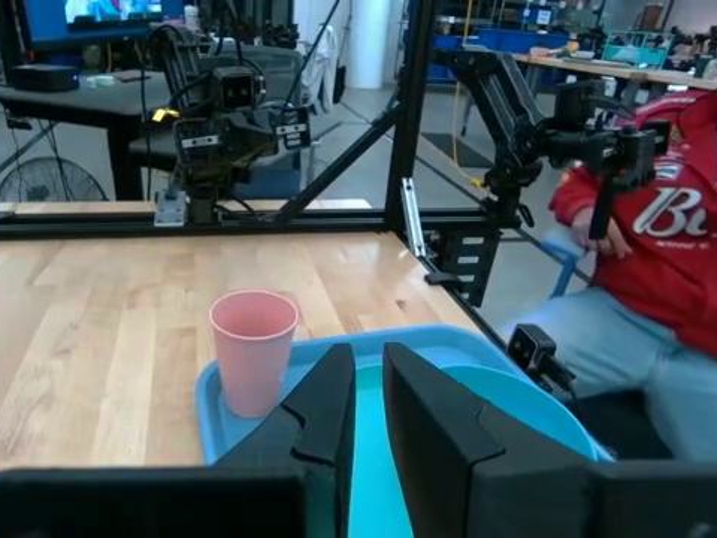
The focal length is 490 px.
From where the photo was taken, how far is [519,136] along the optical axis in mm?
914

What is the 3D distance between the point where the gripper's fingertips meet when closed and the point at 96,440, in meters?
0.409

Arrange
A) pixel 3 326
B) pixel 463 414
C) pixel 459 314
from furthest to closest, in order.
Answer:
1. pixel 459 314
2. pixel 3 326
3. pixel 463 414

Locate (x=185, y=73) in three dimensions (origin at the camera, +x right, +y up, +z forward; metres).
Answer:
(-0.251, 0.283, 0.683)

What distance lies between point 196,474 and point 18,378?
557mm

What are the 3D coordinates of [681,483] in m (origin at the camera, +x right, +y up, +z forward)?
(0.024, -0.016, 0.037)

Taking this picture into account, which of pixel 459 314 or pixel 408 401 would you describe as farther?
pixel 459 314

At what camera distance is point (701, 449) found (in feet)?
2.345

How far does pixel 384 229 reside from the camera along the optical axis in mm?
919

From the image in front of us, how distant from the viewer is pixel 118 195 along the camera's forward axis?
3.786 feet

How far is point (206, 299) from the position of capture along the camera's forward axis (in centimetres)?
64.1

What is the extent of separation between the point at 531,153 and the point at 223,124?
0.553 metres

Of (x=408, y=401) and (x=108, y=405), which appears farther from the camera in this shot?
(x=108, y=405)

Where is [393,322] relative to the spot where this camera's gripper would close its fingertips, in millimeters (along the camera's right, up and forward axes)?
(44, -50, 538)

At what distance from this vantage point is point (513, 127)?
0.934m

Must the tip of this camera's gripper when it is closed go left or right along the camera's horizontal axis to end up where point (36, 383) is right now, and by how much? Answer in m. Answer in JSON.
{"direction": "left", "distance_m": 0.329}

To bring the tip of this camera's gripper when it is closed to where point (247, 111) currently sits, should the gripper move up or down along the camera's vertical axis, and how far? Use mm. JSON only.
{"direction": "up", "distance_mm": 223}

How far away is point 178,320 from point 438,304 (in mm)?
360

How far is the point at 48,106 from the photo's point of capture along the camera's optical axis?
3.565 feet

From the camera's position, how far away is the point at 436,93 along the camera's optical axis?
542.3 cm

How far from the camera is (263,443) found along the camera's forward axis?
0.062 m

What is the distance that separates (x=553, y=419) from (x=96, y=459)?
0.392 meters

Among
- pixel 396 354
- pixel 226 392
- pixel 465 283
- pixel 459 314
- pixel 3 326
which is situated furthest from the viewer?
pixel 465 283

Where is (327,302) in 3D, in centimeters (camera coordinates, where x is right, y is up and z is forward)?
(-4.4, -4.7, 67.1)

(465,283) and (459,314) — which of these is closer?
(459,314)

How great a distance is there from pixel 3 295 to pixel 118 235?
8.45 inches

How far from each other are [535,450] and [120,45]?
179.8cm
